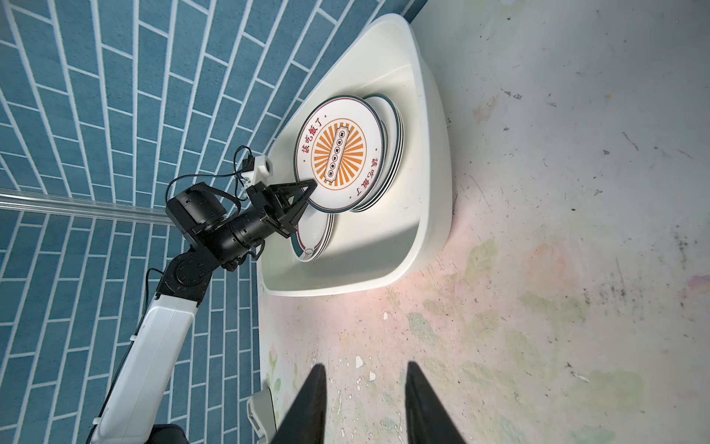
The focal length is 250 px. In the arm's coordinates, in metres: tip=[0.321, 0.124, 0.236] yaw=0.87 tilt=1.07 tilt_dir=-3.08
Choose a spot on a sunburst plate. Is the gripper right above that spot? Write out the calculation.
Sunburst plate: at (337, 154)
Where the gripper would land: (547, 323)
Gap right in the picture ~ -0.246 m
Gap up in the picture ~ 0.242 m
Picture right, in the arm's axes = (cos(yaw), sin(yaw)) = (cos(0.87), sin(0.87)) = (0.645, 0.764)
Picture up, in the arm's axes = (-sin(yaw), cos(yaw)) = (-0.764, 0.645)
Move = gap right * picture right + gap up * picture up = -0.246 * (0.645, 0.764) + 0.242 * (-0.764, 0.645) = (-0.344, -0.032) m
Target = tip + move = (0.321, 0.124) + (-0.344, -0.032) = (-0.023, 0.092) m
Distance to move = sqrt((-0.344)**2 + (-0.032)**2) = 0.345 m
Lined up (within 0.02 m)? 0.345 >= 0.02, so no
